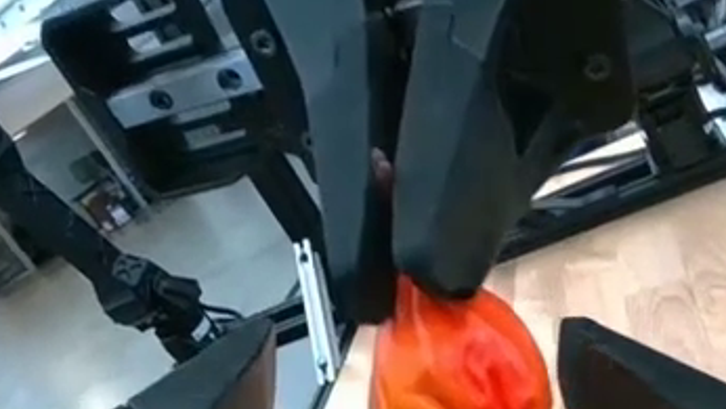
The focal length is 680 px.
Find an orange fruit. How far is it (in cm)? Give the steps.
Location: (458, 389)
Opposite edges: (369, 390), (550, 401)
Size in pixels = √((550 − 369)² + (401 − 390)²) = 181 px
Real size ≈ 2.3 cm
Depth = focal length × real size ÷ size in pixels = 680 × 2.3 ÷ 181 = 8.6 cm
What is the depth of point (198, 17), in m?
0.164
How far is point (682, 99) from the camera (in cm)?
57.4
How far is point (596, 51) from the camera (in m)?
0.128
